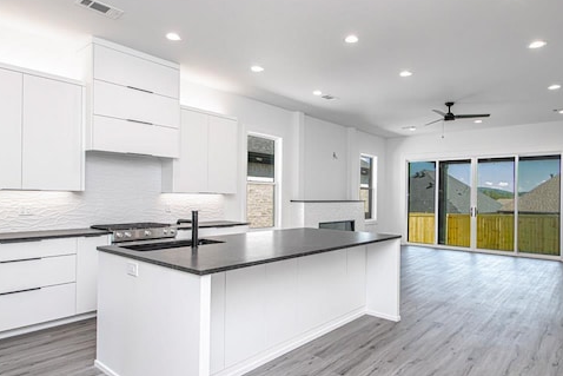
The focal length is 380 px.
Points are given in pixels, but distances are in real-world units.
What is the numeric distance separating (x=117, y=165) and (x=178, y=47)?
1.53m

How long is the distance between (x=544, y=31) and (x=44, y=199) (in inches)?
199

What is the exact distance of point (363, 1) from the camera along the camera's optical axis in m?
3.03

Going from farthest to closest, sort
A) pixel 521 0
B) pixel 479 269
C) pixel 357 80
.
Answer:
1. pixel 479 269
2. pixel 357 80
3. pixel 521 0

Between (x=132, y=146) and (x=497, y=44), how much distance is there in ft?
12.8

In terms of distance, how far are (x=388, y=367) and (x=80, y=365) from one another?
219 cm

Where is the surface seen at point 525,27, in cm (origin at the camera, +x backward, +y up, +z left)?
(-338, 143, -218)

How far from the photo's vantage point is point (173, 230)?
15.1ft

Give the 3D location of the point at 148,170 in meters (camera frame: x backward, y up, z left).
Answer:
(-4.85, 0.22, 1.65)

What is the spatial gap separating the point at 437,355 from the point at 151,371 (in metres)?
2.10

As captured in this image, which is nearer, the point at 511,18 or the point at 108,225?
the point at 511,18

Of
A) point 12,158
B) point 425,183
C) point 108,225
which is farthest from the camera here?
point 425,183

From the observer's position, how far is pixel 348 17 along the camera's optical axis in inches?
130

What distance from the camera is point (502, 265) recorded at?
6685mm

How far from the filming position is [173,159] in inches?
189

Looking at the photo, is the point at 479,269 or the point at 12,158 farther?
the point at 479,269

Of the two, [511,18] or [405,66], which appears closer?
[511,18]

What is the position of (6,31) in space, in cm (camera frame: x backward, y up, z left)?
(-374, 148, 260)

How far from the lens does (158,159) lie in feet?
16.2

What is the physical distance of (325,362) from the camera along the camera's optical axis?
110 inches

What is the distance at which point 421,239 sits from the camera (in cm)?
926

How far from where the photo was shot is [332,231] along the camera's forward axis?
3830 millimetres

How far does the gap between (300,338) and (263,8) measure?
2742mm
